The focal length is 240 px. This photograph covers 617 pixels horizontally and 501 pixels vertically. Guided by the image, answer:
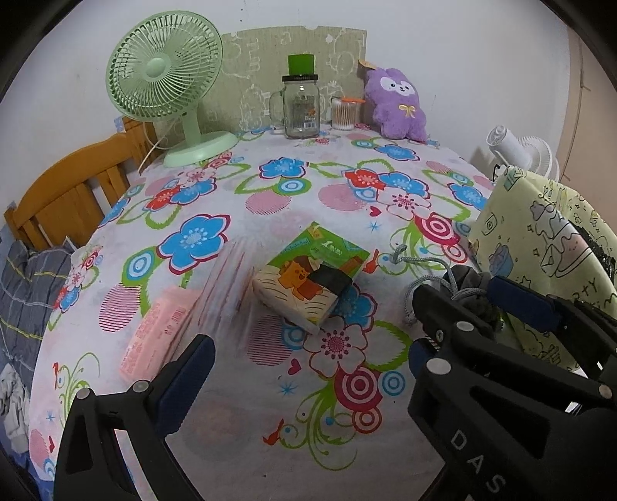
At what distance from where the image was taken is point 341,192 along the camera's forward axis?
0.271 m

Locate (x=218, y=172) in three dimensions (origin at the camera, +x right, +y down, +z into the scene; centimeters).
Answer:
(-14.9, -15.6, 33.8)

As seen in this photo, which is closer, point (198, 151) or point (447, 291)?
point (447, 291)

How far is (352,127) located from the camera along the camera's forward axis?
486 mm

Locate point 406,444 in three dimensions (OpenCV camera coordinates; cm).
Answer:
(5.4, 9.9, 10.0)

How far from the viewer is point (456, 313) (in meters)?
0.081

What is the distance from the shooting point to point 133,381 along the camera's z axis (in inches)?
4.55

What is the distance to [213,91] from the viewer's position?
1.370 feet

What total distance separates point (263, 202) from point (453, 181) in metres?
0.290

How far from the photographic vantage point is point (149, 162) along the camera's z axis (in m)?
0.466

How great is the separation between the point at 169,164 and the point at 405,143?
493mm

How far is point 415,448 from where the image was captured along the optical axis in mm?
96

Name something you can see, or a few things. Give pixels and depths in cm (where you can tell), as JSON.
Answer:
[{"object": "cotton swab jar", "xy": [343, 113], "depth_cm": 45.2}, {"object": "pink tissue pack", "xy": [154, 335], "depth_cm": 14.0}, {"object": "green fan", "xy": [169, 100], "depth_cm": 26.4}, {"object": "wooden chair", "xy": [69, 193]}, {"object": "glass jar", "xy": [300, 108]}, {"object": "purple plush", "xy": [397, 103], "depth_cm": 40.3}]

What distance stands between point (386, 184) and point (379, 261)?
0.147m

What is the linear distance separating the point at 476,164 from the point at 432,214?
2.346ft

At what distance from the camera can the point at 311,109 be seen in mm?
389

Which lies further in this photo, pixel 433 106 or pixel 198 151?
pixel 433 106

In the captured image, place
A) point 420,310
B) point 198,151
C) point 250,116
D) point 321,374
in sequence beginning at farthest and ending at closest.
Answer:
point 250,116
point 198,151
point 321,374
point 420,310
